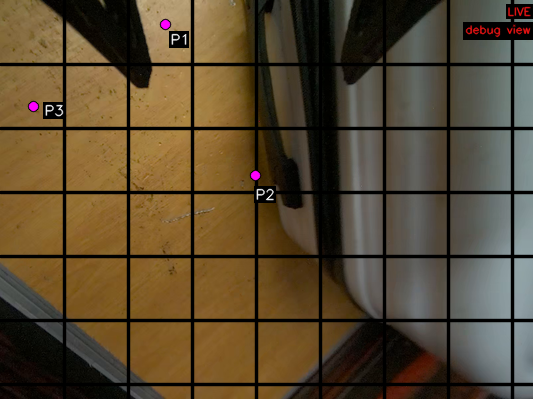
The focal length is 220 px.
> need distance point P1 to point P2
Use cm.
17.9 cm
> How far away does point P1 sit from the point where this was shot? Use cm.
22.6 cm
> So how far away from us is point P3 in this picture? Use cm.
19.9 cm
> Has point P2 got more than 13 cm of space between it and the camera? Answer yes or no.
Yes
